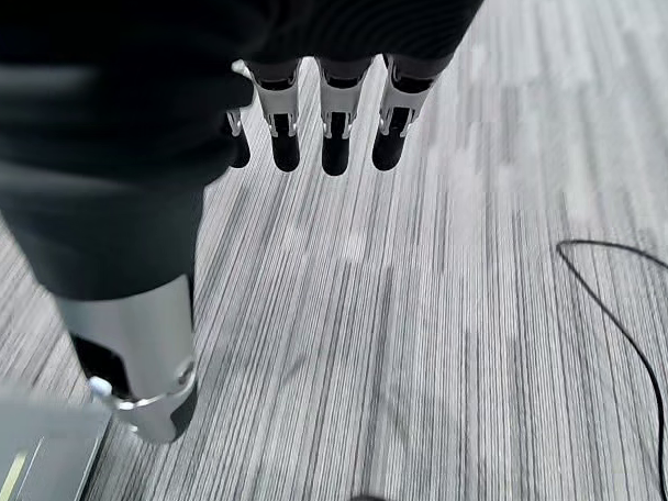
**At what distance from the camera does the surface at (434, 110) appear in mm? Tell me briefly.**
Around 724 millimetres.

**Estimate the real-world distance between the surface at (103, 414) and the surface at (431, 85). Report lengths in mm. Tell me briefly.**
Looks like 508 millimetres.

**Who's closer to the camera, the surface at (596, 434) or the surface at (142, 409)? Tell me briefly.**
That would be the surface at (142, 409).

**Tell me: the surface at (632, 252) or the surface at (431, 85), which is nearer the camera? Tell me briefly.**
The closer one is the surface at (431, 85).

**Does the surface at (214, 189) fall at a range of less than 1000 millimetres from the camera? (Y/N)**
Y

